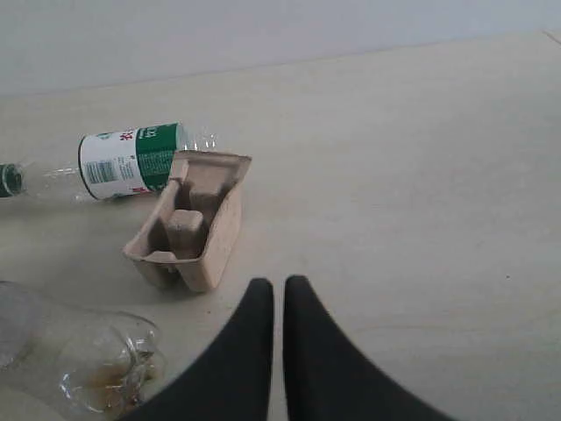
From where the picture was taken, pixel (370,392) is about 67 mm away.
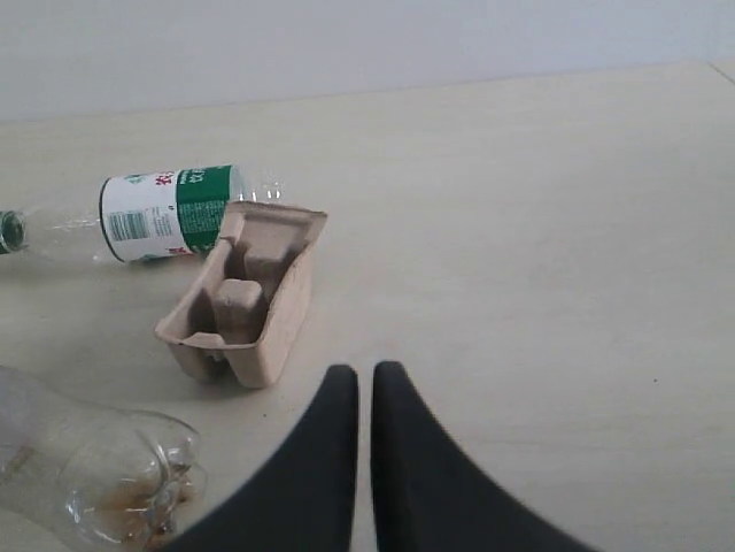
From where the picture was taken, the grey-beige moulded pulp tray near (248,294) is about 326 mm away.
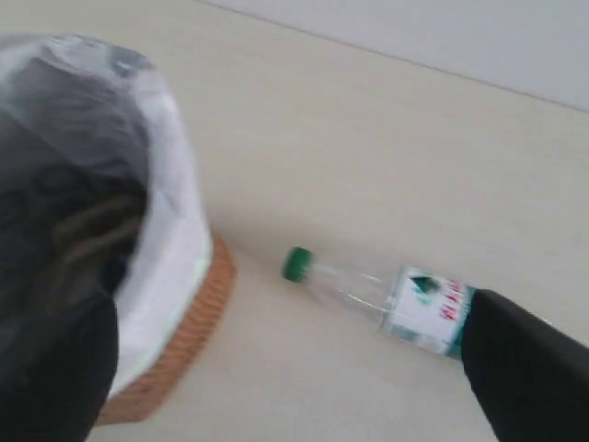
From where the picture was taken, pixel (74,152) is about 371 mm away.
